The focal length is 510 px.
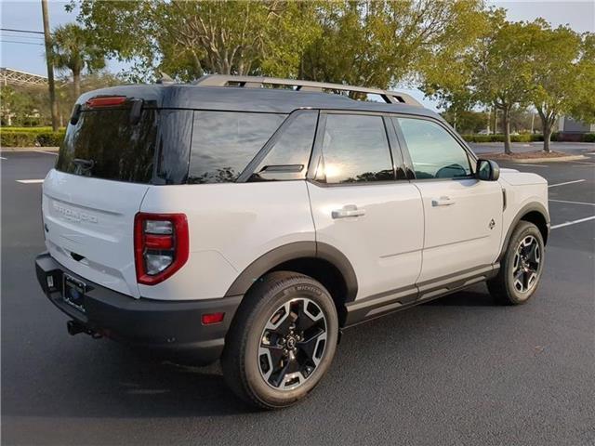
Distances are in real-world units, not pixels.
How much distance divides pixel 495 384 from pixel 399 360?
2.15 ft

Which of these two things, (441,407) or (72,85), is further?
(72,85)

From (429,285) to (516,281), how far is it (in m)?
1.42

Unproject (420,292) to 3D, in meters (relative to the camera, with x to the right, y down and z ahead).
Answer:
(0.90, 0.51, 3.72)

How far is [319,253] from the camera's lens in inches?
118

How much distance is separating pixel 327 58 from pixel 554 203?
616 inches

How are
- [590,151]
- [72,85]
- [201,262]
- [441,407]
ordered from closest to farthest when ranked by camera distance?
1. [201,262]
2. [441,407]
3. [590,151]
4. [72,85]

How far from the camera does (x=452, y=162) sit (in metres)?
4.09

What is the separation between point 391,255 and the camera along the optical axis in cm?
344

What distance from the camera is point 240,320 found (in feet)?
9.02

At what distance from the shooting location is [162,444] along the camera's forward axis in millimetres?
2646

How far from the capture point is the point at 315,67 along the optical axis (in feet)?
85.1

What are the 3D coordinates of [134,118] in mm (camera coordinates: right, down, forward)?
(-875, -561, 2721)

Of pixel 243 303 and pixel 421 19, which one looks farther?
pixel 421 19

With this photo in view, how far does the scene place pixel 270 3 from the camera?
16.3 metres

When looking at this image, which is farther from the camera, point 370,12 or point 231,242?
point 370,12

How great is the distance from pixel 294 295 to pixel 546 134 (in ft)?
93.8

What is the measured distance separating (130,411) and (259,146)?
5.59 feet

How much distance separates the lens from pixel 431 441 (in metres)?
2.70

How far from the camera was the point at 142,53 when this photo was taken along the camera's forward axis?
17.8 meters

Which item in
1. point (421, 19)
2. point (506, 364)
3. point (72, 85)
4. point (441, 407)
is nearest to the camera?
point (441, 407)

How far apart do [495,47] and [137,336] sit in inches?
963

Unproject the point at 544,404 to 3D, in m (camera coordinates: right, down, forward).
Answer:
(1.49, 1.10, 3.07)
